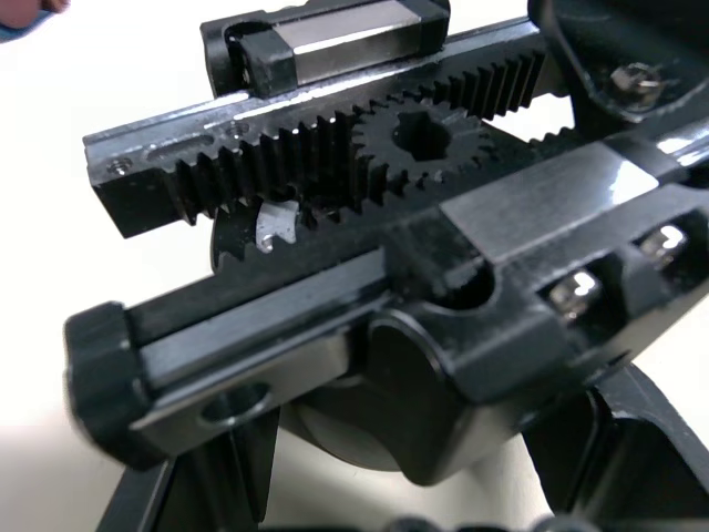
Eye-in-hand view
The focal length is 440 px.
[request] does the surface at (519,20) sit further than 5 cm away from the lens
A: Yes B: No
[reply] A
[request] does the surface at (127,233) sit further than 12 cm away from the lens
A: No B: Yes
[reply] A
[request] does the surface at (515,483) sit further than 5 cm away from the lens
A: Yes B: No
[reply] A
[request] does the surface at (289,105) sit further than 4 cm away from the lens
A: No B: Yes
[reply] B
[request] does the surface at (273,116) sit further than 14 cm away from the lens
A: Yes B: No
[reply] B
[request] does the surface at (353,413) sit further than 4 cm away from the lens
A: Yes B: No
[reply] A
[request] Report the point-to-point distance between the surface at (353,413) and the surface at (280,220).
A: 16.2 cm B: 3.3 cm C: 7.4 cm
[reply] B
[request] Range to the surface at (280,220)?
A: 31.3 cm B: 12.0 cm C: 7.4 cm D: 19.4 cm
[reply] C
